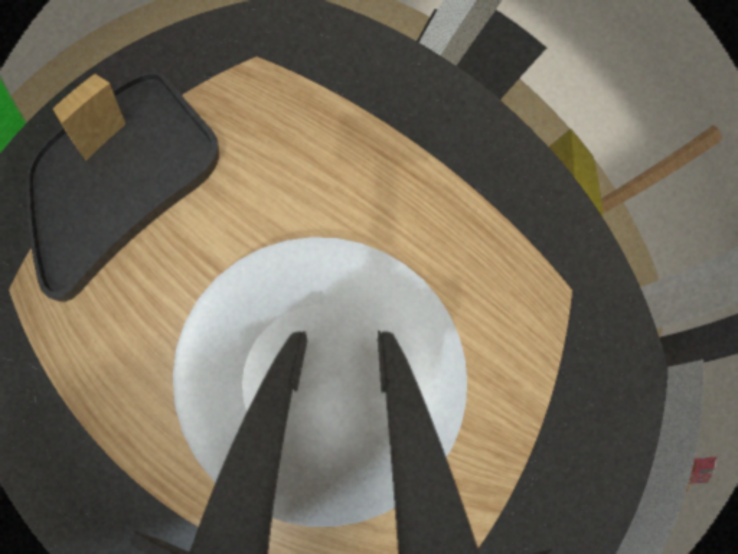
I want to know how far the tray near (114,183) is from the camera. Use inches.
5.1 in.
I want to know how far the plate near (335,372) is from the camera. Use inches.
5.9 in.
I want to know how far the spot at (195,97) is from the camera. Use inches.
7.0 in.
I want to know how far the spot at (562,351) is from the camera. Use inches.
9.0 in.
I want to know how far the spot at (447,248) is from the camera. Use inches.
8.2 in.
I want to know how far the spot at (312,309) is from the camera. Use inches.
6.2 in.
